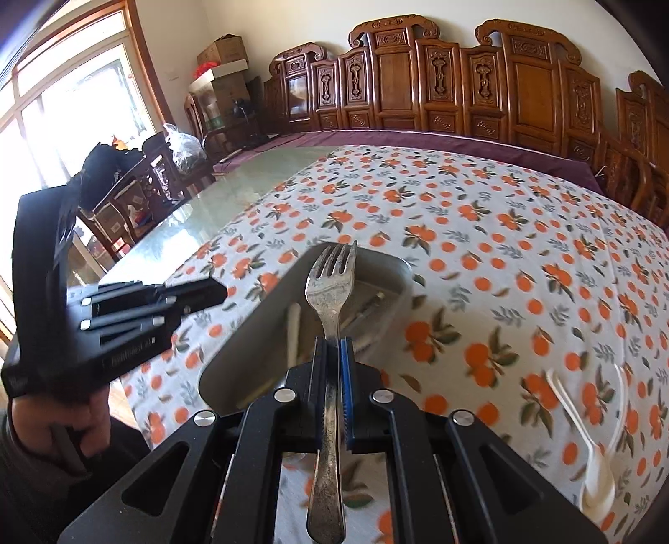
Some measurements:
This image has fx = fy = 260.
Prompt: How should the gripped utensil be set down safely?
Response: Lower it gently into the tray and open the jaws only once it is supported.

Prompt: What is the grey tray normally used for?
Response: Holding cutlery

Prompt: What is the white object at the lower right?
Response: A plastic spoon

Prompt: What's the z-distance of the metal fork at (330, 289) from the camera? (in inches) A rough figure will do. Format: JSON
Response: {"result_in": 6}

